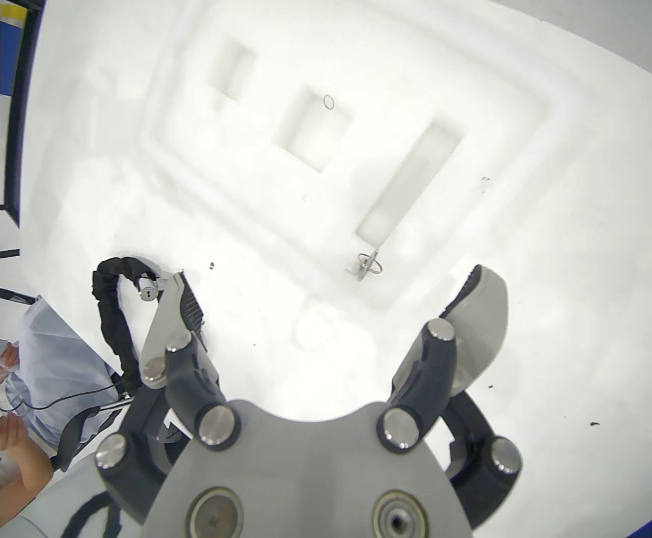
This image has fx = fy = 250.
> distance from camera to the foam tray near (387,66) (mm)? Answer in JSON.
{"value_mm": 162}
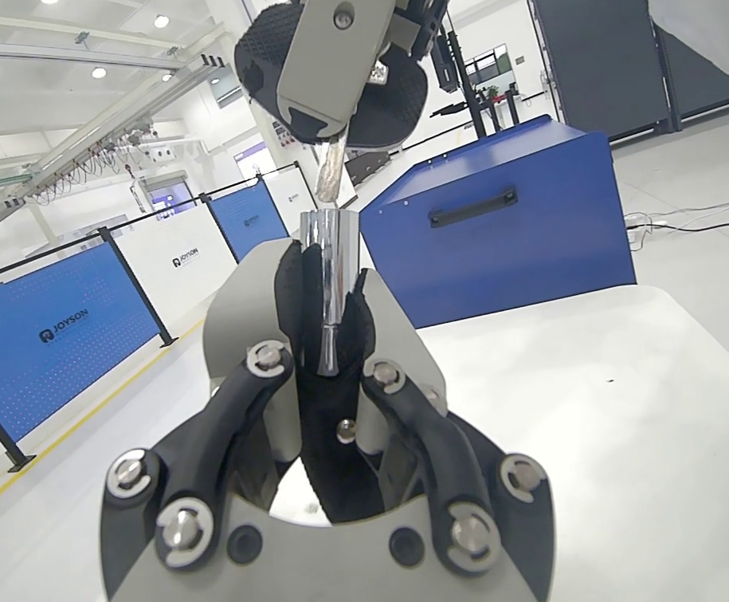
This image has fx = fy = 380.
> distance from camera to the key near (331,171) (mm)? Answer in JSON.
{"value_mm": 118}
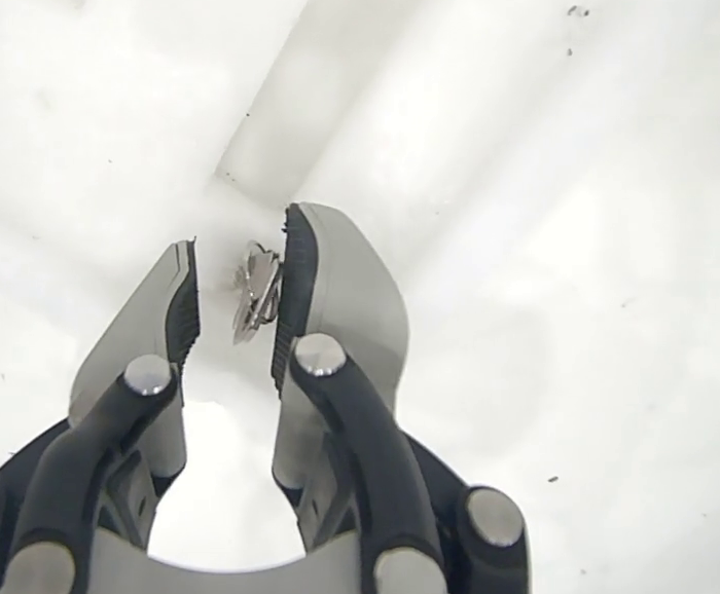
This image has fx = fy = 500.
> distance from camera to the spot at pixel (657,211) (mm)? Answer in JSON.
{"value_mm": 173}
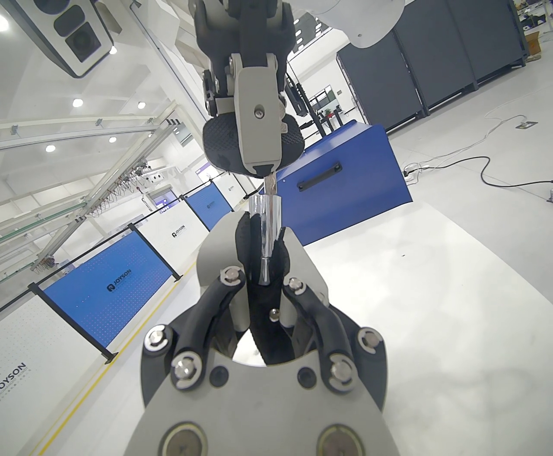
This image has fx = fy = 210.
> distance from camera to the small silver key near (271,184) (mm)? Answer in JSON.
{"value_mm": 121}
